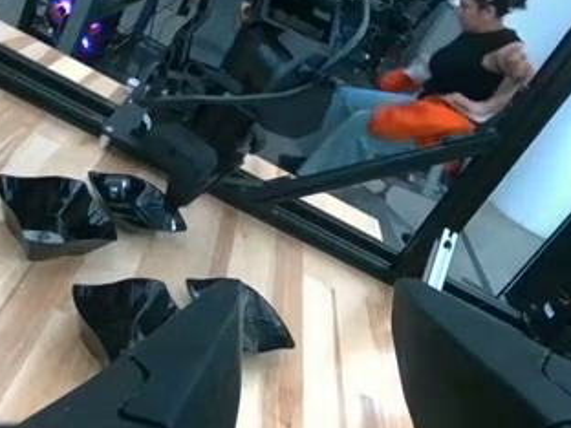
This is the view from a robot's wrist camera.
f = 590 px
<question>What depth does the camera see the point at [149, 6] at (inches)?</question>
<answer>The camera is 111.9in from the point at [149, 6].</answer>
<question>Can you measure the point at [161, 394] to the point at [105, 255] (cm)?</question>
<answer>roughly 49.6cm</answer>
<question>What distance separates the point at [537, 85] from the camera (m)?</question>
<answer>The depth is 0.662m.</answer>
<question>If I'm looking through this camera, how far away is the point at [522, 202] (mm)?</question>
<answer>It's roughly 3689mm from the lens.</answer>
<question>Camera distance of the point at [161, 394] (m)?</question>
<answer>About 0.064m from the camera.</answer>
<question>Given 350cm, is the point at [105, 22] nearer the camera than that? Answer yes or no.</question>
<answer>yes</answer>
